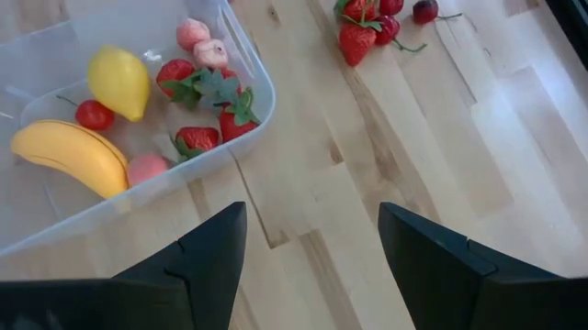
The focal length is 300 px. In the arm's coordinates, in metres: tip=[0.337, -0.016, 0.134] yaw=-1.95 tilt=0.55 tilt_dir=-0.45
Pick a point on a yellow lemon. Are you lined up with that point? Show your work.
Yellow lemon: pixel (117, 82)
Spot straight below the gripper: (297, 218)
Error right in the image: about -0.135 m
Error up in the image: about 0.096 m
Image right, in the arm's axes = (cos(yaw), sin(yaw)) = (cos(-1.95), sin(-1.95)) = (-0.370, -0.929)
Image up, in the arm's axes = (-sin(yaw), cos(yaw)) = (0.929, -0.370)
Move = error right * image right + error up * image up = -0.135 * (-0.370, -0.929) + 0.096 * (0.929, -0.370) = (0.139, 0.090) m
Target = tip + move = (0.337, -0.016) + (0.139, 0.090) = (0.476, 0.074) m
Length of the move = sqrt(0.139^2 + 0.090^2) = 0.166 m
Lined up (within 0.02 m)? 0.166 >= 0.02, so no
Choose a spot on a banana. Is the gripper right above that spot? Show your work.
Banana: pixel (68, 157)
Spot straight below the gripper: (297, 218)
Error right in the image: about -0.165 m
Error up in the image: about 0.041 m
Image right, in the arm's axes = (cos(yaw), sin(yaw)) = (cos(-1.95), sin(-1.95)) = (-0.370, -0.929)
Image up, in the arm's axes = (-sin(yaw), cos(yaw)) = (0.929, -0.370)
Move = error right * image right + error up * image up = -0.165 * (-0.370, -0.929) + 0.041 * (0.929, -0.370) = (0.099, 0.138) m
Target = tip + move = (0.337, -0.016) + (0.099, 0.138) = (0.436, 0.122) m
Length of the move = sqrt(0.099^2 + 0.138^2) = 0.170 m
Lined up (within 0.02 m)? 0.170 >= 0.02, so no
